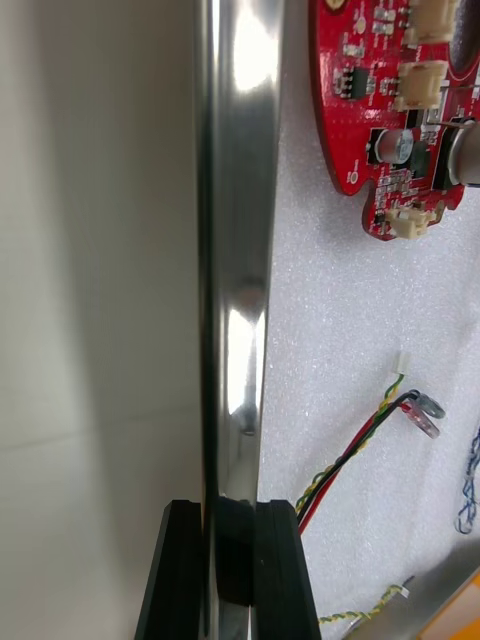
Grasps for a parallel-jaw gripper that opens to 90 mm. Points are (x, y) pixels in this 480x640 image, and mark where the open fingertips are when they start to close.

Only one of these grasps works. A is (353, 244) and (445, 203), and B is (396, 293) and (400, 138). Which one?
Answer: B

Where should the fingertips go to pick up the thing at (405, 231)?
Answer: [[396, 277], [407, 159]]

